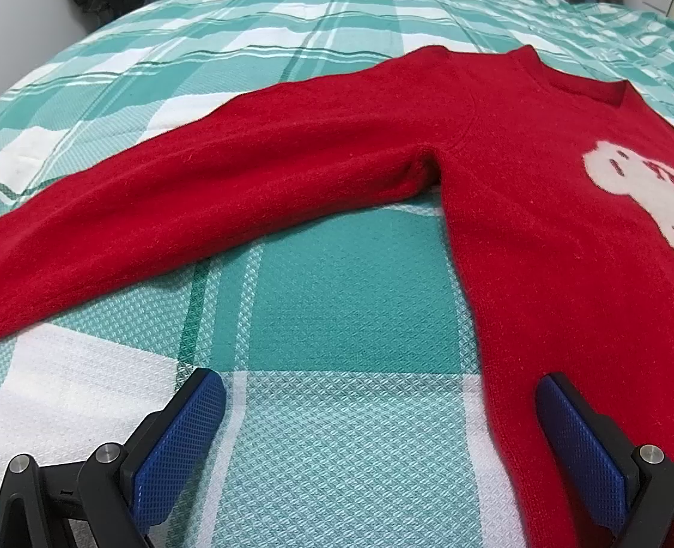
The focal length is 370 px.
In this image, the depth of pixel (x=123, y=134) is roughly 8 inches.
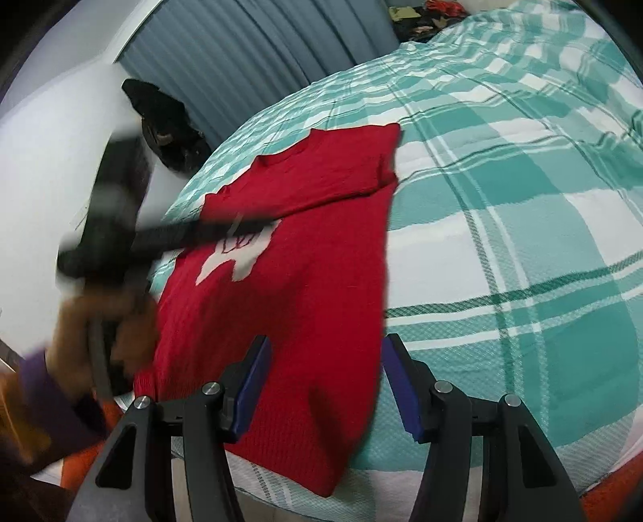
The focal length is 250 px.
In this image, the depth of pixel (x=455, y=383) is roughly 4 inches.
